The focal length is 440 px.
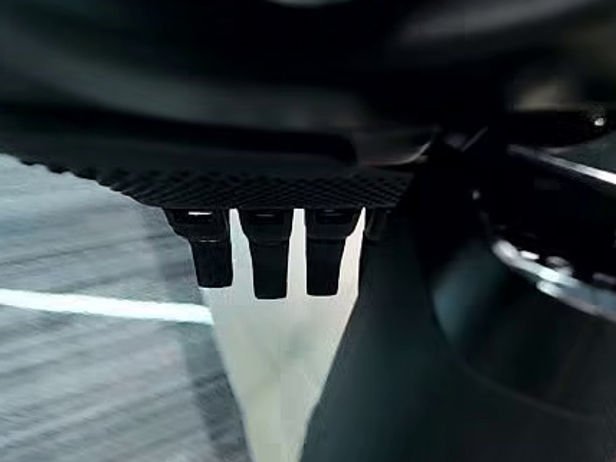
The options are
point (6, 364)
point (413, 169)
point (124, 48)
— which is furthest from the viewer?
point (6, 364)

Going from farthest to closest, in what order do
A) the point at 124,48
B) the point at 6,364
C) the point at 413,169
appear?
the point at 6,364 > the point at 413,169 > the point at 124,48

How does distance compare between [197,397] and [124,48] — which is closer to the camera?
[124,48]

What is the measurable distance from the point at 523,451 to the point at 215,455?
605 mm

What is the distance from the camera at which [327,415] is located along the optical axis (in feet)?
0.274

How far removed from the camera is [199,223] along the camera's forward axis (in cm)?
13.1

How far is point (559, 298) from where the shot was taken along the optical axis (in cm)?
5.3

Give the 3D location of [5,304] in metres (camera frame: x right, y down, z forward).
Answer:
(-0.430, 0.104, 0.608)

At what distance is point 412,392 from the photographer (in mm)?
65

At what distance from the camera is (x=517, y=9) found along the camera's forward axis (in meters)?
0.050

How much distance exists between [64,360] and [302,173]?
0.638m

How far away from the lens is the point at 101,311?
0.632 metres

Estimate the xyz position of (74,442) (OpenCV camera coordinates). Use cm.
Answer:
(-29.8, 26.9, 53.8)

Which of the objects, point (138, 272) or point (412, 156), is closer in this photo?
point (412, 156)

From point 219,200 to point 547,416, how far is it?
0.220ft

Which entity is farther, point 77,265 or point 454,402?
point 77,265

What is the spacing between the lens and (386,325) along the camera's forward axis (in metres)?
0.069

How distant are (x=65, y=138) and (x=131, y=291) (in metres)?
0.653

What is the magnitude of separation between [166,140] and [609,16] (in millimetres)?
56

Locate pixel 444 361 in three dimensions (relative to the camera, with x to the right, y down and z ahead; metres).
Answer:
(0.019, 0.018, 0.060)

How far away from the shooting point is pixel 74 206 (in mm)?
714

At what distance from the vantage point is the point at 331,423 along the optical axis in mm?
81
